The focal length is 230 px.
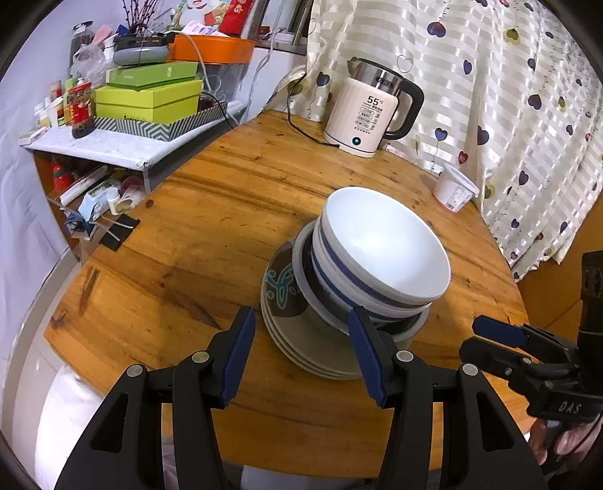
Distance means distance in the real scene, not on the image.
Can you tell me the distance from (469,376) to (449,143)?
2.647 feet

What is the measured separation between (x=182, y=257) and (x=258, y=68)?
68.4cm

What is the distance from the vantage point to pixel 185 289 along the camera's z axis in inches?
7.63

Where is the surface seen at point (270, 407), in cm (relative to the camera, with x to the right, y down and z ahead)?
(-2.2, 12.0, 14.9)

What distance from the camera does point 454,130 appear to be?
55.8 cm

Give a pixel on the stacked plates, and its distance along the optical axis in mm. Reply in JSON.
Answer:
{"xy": [297, 339], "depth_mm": 161}

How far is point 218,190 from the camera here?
11.57 inches

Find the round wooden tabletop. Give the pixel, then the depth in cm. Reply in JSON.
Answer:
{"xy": [210, 211], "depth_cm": 26.5}

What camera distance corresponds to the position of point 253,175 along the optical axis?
337mm

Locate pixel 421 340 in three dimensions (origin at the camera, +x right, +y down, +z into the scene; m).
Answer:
(0.139, 0.100, 0.224)

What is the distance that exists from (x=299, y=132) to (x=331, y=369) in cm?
53.3

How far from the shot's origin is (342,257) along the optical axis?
13.1cm

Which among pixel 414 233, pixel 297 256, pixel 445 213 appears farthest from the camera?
pixel 445 213

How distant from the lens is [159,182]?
39.0 cm

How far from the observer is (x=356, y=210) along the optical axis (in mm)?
187

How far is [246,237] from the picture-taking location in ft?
0.83

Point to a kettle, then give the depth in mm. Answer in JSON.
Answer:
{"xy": [367, 113], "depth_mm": 439}

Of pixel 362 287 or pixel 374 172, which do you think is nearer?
pixel 362 287

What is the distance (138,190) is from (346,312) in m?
0.68

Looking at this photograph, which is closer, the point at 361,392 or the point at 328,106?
the point at 361,392
